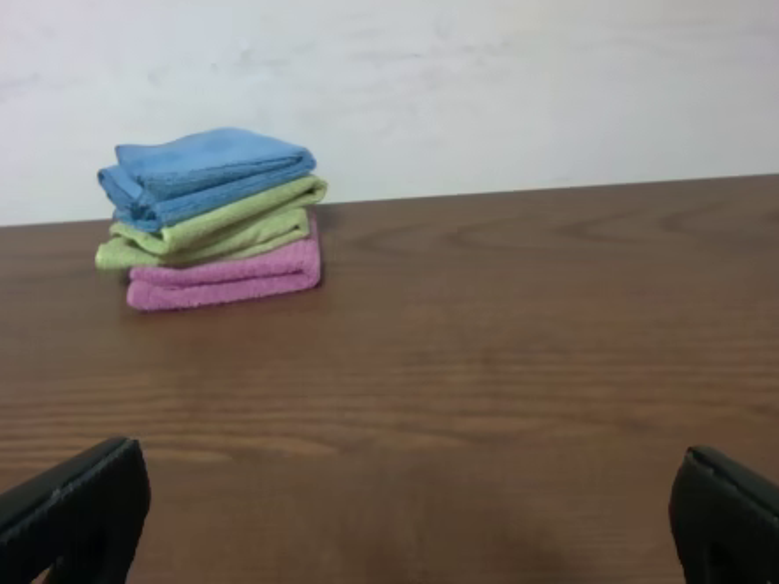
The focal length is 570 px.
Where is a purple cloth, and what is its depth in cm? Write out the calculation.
Position in the image: (285, 270)
Edges: (129, 301), (318, 253)
Apparent span = sqrt((318 - 129)^2 + (301 - 253)^2) = 195 px
Real span ≈ 15.5 cm
Depth = focal length * real span / apparent span = 570 * 15.5 / 195 = 45.3 cm
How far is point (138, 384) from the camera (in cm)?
38.5
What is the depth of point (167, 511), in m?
0.30
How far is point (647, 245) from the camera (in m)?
0.51
